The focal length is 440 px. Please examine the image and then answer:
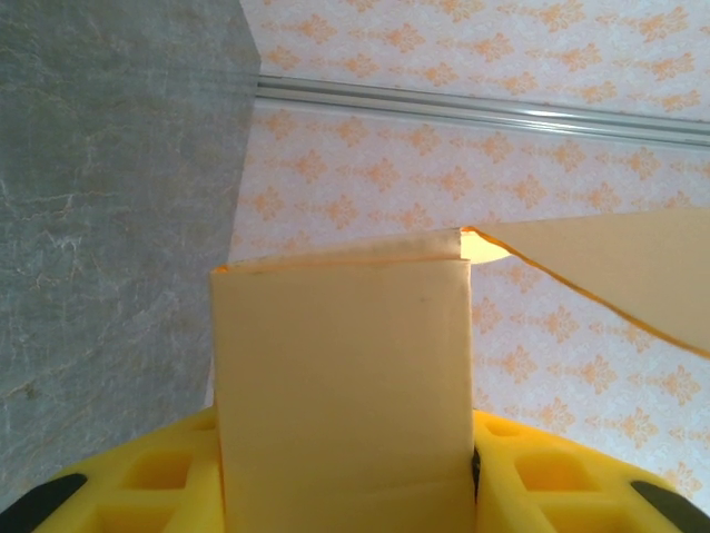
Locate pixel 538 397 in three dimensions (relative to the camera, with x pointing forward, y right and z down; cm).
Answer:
(67.7, 28.3, 20.3)

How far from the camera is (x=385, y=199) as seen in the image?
72.8 centimetres

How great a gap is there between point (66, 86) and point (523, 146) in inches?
26.17

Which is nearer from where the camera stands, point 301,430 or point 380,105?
point 301,430

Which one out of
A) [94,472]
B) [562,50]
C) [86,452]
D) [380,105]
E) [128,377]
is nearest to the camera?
[94,472]

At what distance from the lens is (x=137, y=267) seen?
395 millimetres

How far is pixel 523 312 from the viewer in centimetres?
69.7

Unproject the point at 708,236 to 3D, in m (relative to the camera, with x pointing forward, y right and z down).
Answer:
(0.072, 0.058, -0.005)

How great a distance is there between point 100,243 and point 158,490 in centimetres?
32.7

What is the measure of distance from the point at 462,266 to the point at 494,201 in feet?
2.305

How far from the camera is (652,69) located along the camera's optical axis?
2.010 feet

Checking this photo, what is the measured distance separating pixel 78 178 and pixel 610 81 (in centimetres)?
70.0

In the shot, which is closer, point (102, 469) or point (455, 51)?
point (102, 469)

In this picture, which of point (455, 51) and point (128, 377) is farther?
point (455, 51)

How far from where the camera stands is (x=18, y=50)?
0.240 m

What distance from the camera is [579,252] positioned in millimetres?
71

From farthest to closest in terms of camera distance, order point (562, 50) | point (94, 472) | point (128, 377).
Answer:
point (562, 50), point (128, 377), point (94, 472)

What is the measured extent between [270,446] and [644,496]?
0.169 feet

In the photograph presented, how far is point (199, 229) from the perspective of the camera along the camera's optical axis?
20.85 inches

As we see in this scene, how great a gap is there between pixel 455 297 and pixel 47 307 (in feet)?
1.022

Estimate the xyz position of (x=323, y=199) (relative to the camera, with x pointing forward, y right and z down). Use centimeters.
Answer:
(72.9, -5.3, -11.1)

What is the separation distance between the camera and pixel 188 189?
0.486 meters

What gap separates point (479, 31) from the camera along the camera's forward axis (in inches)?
22.79
